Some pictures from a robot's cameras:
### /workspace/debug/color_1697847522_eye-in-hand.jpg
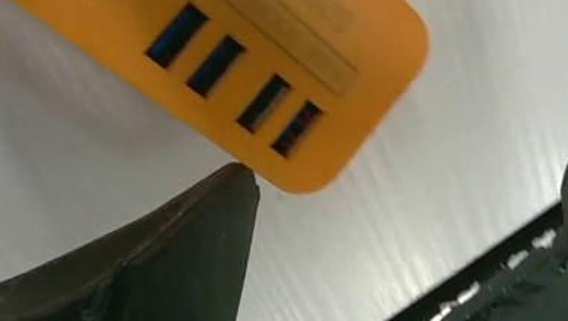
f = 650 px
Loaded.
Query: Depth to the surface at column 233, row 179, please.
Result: 13.8cm
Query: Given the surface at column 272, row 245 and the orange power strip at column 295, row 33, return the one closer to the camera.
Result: the orange power strip at column 295, row 33
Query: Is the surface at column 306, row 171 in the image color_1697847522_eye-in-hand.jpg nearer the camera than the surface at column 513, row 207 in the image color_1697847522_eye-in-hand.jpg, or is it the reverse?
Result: the surface at column 306, row 171 in the image color_1697847522_eye-in-hand.jpg
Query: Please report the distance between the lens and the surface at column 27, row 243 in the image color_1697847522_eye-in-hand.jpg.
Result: 16.2cm
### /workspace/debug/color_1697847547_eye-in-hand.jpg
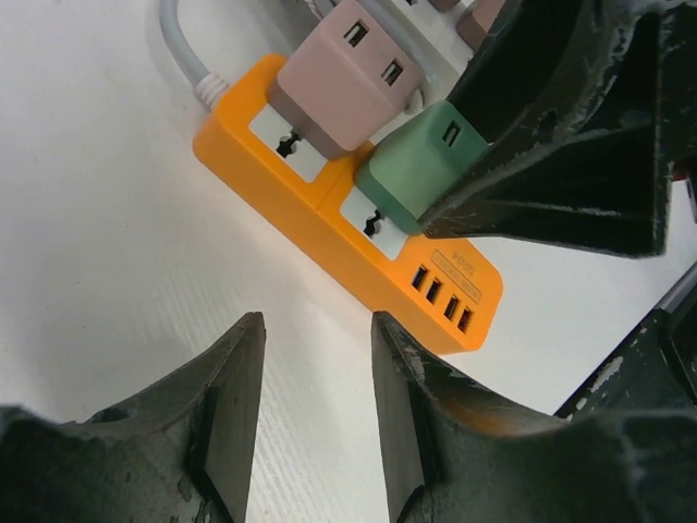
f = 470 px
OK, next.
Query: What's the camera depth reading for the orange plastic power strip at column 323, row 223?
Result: 18.9cm
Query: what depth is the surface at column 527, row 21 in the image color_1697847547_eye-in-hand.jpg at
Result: 15.0cm
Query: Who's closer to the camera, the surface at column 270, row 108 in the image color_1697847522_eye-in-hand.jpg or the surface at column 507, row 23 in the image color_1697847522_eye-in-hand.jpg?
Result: the surface at column 270, row 108 in the image color_1697847522_eye-in-hand.jpg
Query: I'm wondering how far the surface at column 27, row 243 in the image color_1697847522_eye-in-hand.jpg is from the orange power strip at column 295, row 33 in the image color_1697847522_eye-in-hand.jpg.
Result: 7.9cm
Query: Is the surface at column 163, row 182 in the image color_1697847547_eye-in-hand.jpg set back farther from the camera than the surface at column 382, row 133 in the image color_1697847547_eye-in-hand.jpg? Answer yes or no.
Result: no
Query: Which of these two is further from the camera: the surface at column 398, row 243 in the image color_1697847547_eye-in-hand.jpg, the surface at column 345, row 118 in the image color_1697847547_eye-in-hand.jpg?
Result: the surface at column 398, row 243 in the image color_1697847547_eye-in-hand.jpg
